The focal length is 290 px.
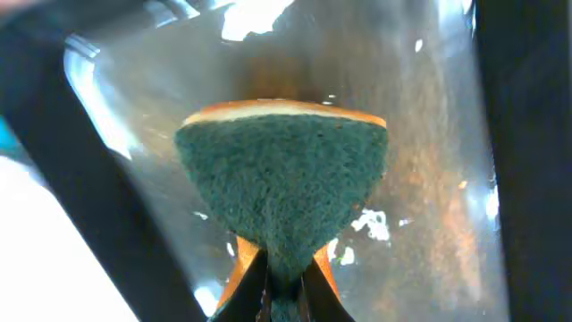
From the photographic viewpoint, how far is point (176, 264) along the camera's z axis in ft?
0.519

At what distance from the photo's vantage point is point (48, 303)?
16.4cm

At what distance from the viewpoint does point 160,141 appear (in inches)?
5.35

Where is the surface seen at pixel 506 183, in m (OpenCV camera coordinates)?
(0.106, 0.011, 0.137)

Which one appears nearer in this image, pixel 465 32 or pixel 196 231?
pixel 465 32

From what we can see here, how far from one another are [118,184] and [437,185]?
159 mm

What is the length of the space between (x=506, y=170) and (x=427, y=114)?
0.045 metres

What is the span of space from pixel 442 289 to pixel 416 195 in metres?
0.067

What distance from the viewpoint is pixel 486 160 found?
0.464ft

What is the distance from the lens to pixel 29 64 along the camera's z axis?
110 mm

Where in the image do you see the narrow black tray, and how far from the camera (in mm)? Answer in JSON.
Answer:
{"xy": [447, 134], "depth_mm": 141}

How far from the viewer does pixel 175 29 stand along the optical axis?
0.395 ft

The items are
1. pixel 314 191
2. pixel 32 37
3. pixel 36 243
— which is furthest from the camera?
pixel 36 243

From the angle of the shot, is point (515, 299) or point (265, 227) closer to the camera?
point (265, 227)

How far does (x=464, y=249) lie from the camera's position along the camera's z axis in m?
0.162

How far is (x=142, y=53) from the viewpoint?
0.403 ft

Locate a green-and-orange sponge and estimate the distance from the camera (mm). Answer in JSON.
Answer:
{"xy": [281, 174], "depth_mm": 77}

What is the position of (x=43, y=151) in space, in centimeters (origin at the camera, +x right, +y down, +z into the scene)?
(-9.5, -0.3, 11.4)

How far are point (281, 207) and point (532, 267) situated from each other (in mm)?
145
